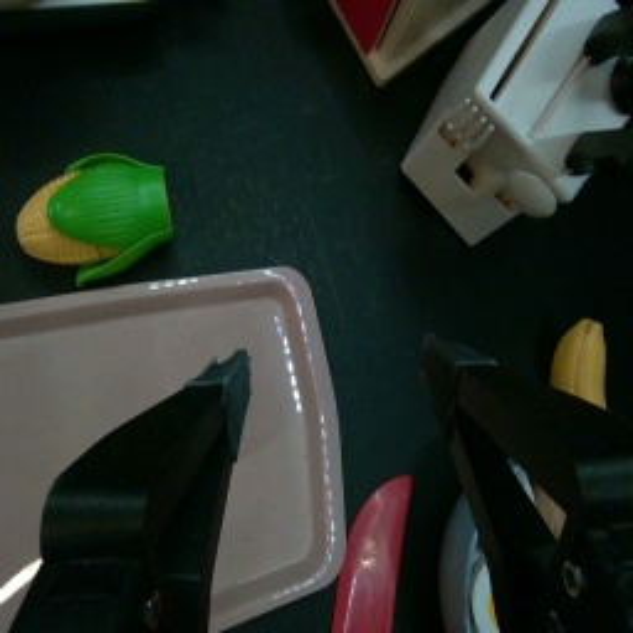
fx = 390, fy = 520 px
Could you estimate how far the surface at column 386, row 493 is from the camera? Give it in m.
0.264 m.
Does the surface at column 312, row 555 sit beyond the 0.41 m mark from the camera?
No.
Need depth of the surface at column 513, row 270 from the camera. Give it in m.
0.332 m.
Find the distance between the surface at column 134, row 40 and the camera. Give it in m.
0.266 m.
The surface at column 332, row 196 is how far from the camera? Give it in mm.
292 mm.
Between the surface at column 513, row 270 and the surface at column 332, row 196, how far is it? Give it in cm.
16.6 cm.
